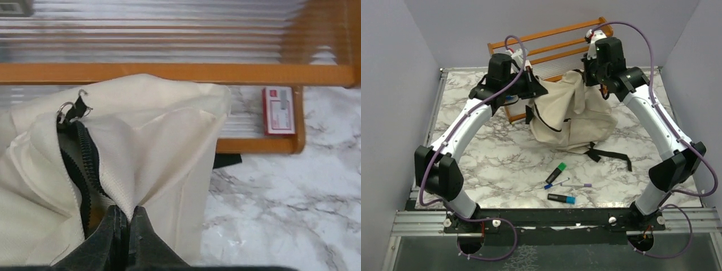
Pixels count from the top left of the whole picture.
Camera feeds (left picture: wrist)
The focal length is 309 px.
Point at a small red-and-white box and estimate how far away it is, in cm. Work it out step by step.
Position in the image: (278, 109)
Edges: (264, 111), (294, 109)
Span in pixels = √((294 − 264)² + (111 − 109)²) = 30 px
Real span ≈ 4.1 cm
Depth = focal length × real span / span in pixels = 309 × 4.1 / 30 = 42.2 cm
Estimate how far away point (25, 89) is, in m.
0.466
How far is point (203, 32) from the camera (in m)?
0.447
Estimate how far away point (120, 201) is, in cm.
13.1
